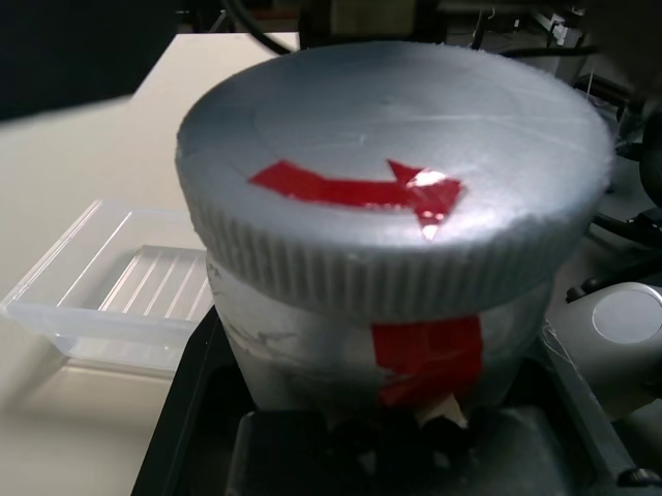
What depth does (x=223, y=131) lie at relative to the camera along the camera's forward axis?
0.06m

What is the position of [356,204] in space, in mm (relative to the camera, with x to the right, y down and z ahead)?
(3, -6, 49)

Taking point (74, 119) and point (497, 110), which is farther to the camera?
point (74, 119)

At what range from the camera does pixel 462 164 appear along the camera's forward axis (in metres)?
0.05

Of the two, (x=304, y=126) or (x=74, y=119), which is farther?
(x=74, y=119)

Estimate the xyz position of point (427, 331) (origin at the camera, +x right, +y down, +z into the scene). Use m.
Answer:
(0.013, 0.011, 0.054)

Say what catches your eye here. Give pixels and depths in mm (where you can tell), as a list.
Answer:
- red arrow (398, 193): 50 mm
- clear plastic box (115, 289)

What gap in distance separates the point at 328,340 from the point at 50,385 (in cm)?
20.6

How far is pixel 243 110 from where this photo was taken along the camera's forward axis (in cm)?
6.4

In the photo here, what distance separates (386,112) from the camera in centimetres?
6.2

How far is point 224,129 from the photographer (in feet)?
0.20

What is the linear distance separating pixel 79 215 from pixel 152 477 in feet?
0.94

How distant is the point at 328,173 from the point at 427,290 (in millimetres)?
19

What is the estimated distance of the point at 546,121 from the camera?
60 millimetres

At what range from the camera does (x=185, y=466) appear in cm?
6.4

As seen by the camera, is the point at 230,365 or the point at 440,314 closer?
the point at 440,314

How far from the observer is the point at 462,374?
0.200 feet

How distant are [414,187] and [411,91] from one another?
0.96 inches
